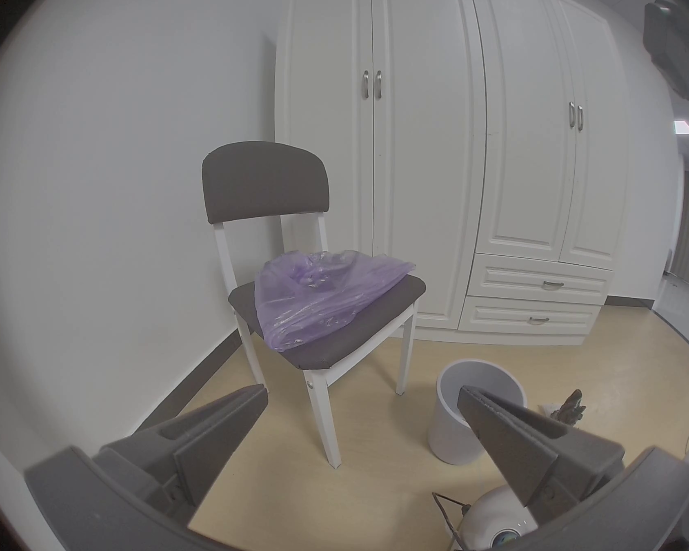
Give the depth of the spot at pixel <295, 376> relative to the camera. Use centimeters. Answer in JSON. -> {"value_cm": 77}
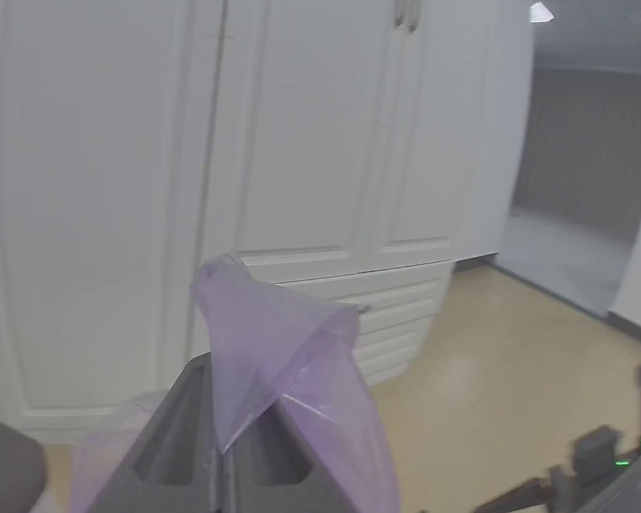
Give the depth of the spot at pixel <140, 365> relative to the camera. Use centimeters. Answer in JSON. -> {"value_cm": 56}
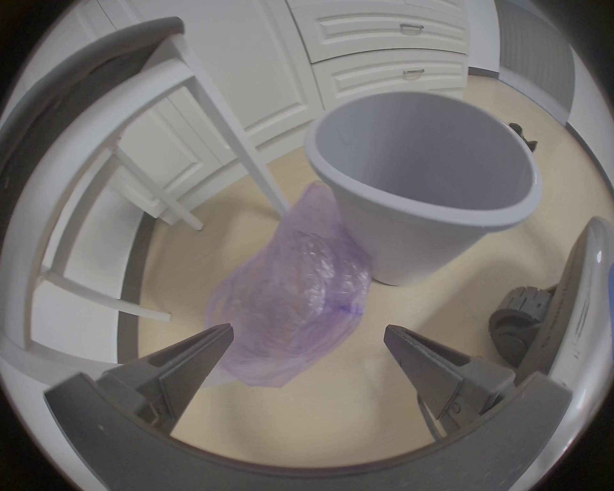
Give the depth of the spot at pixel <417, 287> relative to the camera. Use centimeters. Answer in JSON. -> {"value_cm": 26}
